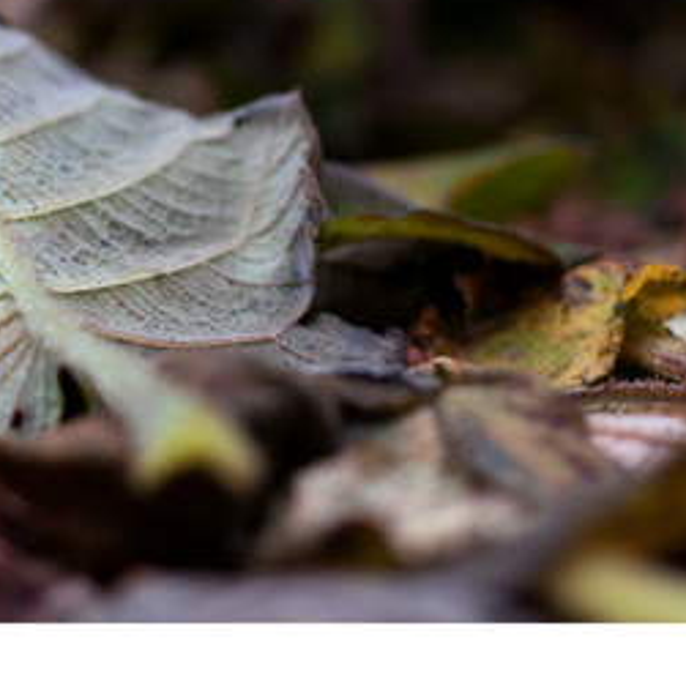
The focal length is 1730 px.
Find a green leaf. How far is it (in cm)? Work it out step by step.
Location: (438, 233)
Endpoints: (323, 225), (558, 258)
Apparent size = √((558 − 323)² + (258 − 225)²) = 237 px
True size ≈ 2.6 cm
Depth = focal length × true size / apparent size = 1730 × 2.6 / 237 = 19.0 cm
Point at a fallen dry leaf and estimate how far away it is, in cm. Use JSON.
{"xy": [1, 531], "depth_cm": 13.9}
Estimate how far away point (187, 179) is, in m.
0.21
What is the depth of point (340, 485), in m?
0.14
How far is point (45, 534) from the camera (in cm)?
14.0
